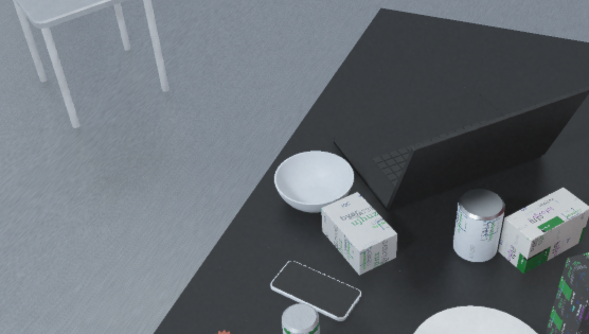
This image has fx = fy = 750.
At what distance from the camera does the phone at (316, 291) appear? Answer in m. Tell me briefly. I'd estimate 1.25 m.
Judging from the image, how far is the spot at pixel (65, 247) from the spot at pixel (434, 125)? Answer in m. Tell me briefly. approx 1.34 m
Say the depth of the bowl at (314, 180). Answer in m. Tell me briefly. About 1.46 m from the camera.
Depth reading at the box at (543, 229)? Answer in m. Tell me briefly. Depth: 1.23 m.
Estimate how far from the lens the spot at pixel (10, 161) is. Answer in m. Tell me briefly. Approximately 2.69 m.
